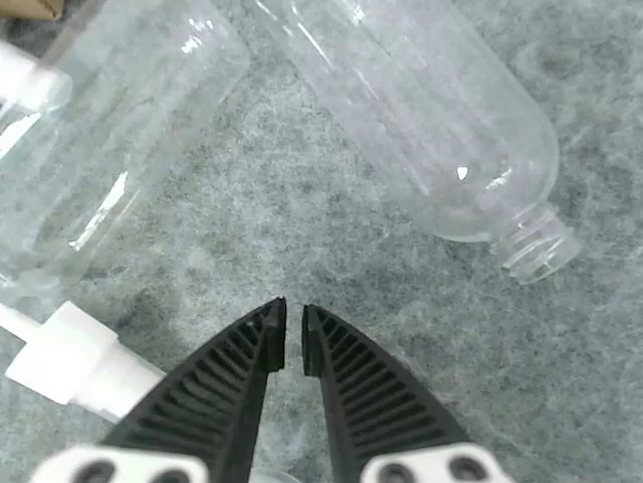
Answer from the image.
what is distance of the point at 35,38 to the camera About 6.4 inches.
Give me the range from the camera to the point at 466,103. Its depth is about 5.9 inches.
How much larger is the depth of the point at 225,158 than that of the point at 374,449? By about 2.7 inches.
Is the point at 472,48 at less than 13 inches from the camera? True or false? true
